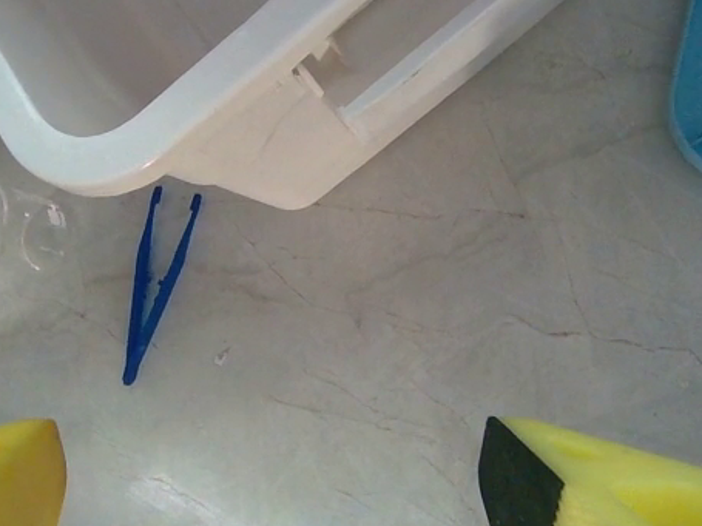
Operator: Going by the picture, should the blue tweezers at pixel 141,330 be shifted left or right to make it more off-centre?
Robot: left
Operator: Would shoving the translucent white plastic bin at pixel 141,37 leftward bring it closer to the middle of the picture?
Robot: no
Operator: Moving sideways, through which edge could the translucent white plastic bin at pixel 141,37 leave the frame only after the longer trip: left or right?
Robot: right
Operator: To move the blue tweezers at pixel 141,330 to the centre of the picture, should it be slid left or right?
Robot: right
